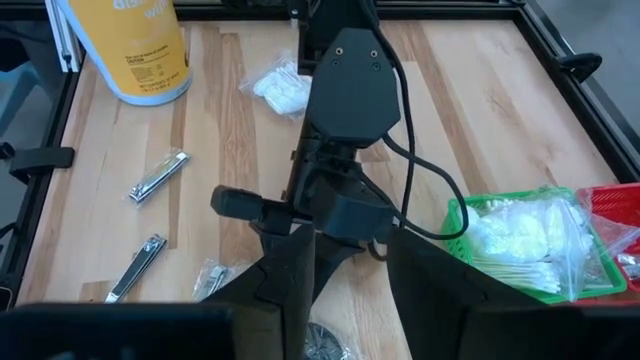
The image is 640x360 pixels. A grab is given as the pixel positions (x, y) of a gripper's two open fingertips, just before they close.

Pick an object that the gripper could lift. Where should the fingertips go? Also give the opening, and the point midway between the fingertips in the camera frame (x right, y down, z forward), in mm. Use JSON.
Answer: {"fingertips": [[124, 249], [162, 274]], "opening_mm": 50, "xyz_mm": [-181, 83, 331]}

